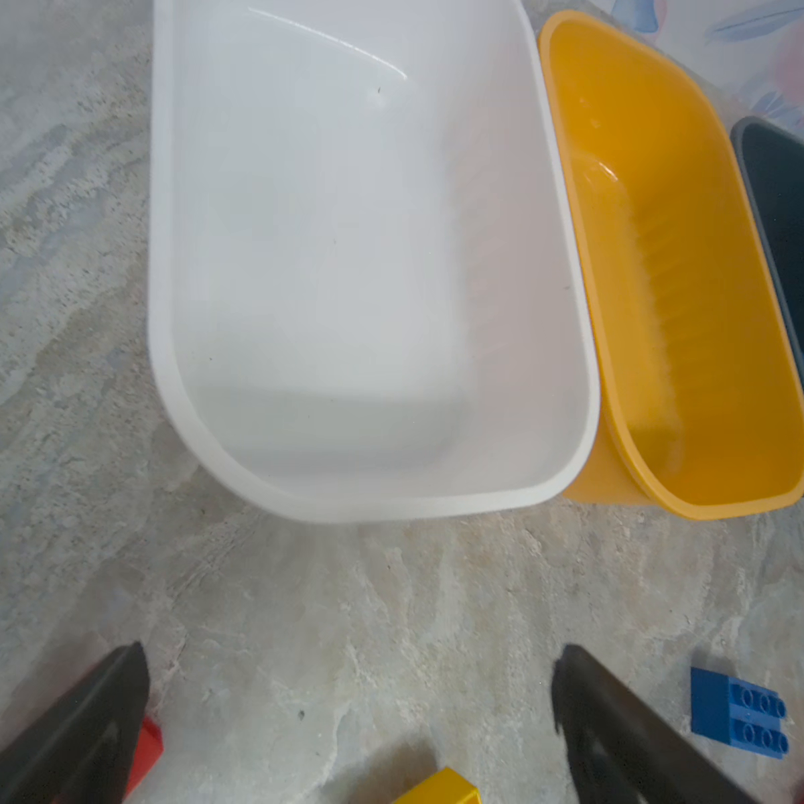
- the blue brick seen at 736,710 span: 5.1 centimeters
